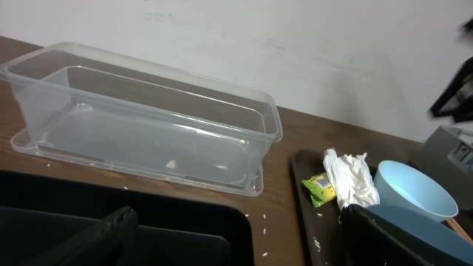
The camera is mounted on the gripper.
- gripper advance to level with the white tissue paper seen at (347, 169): 23.5 centimeters
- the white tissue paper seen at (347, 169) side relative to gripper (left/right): right
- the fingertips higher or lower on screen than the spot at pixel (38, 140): lower
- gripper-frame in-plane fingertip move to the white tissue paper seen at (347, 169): right: 16.8 centimeters / down: 13.9 centimeters
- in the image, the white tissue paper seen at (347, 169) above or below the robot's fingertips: above
